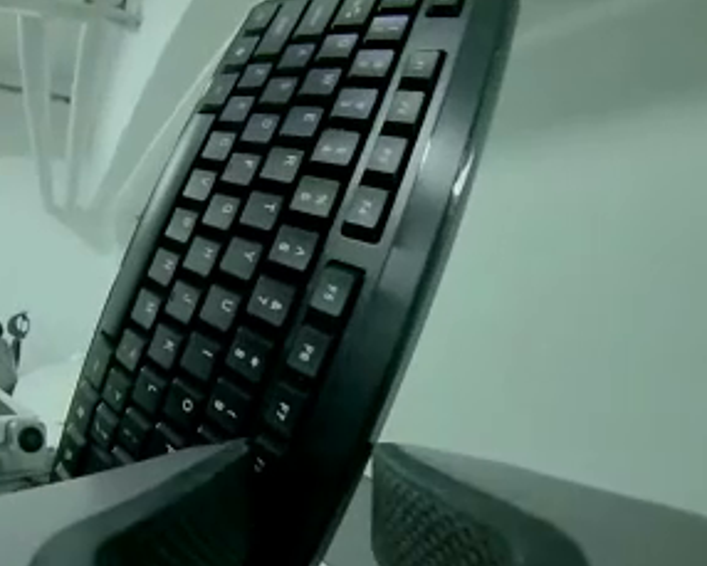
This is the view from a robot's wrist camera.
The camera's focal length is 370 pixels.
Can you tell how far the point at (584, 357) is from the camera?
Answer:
I'd estimate 49.5 centimetres.
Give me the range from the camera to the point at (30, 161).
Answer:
Roughly 184.0 centimetres from the viewpoint.
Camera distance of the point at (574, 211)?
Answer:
Approximately 50.4 centimetres.
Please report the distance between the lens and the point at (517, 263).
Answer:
Its depth is about 57.3 centimetres.
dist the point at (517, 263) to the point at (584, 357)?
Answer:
About 16.9 centimetres.
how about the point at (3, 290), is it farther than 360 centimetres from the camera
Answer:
no
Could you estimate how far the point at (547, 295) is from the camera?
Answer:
The point at (547, 295) sits about 53.9 centimetres away.
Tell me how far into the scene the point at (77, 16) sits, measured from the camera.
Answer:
67.0 centimetres, roughly.
